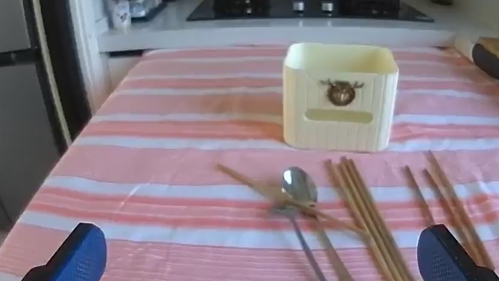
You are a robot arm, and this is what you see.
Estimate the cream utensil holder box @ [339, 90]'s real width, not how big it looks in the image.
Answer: ~15.7 centimeters
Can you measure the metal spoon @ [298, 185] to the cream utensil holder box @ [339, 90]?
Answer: ~14.1 centimeters
